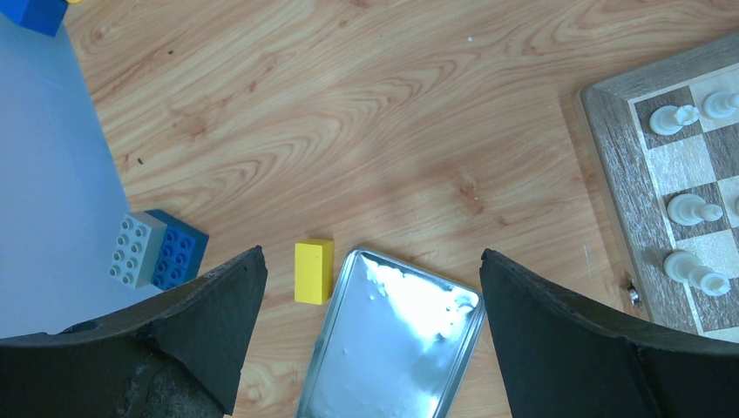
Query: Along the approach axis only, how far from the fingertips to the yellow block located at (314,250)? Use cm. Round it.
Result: 9 cm
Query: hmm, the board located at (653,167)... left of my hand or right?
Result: right
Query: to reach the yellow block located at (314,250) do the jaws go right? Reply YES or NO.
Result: NO
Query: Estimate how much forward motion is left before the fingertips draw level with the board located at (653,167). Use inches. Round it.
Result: 4 in
